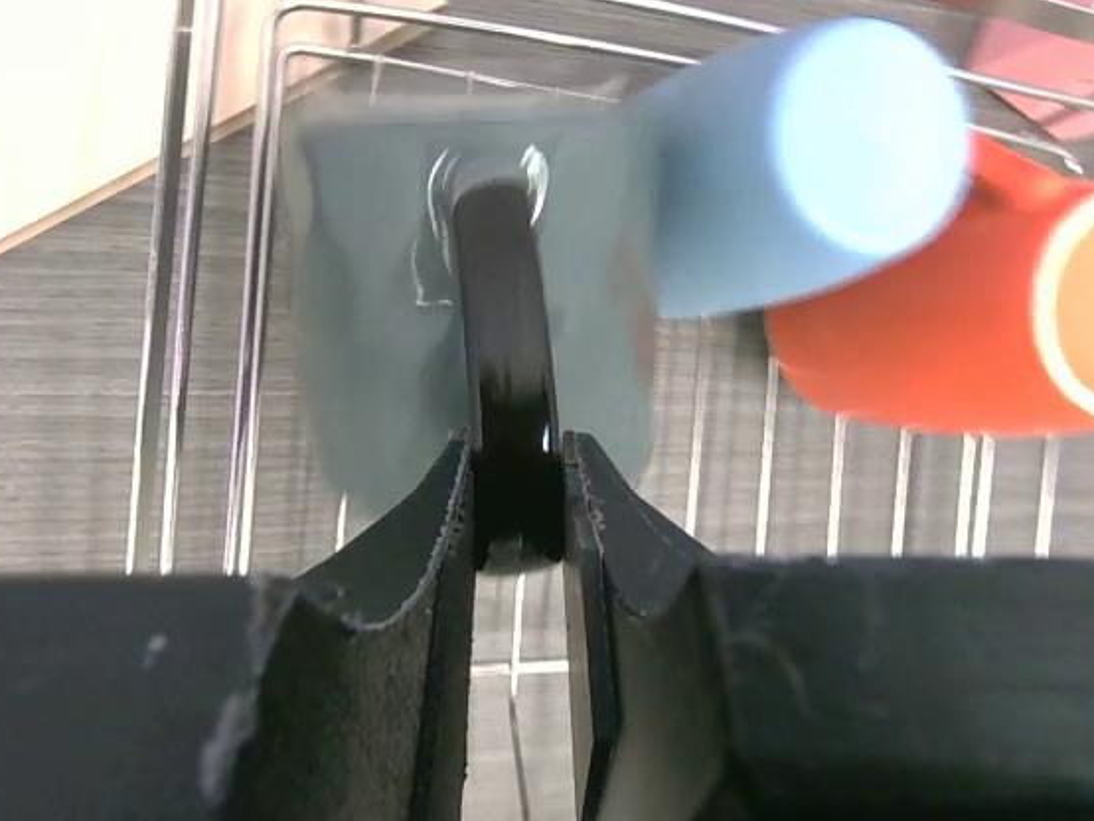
Tap the orange cup at (1027, 326) on its left side, camera view. Does the orange cup at (1027, 326) end up closer or farther, relative to the mug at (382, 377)?
Answer: farther
To drag the light-blue cup at (812, 145) away from the mug, should I pull it leftward in the picture?
Answer: no
If the orange cup at (1027, 326) tows the light-blue cup at (812, 145) behind it, which way is the pair heading in the image, left or right?
Answer: right
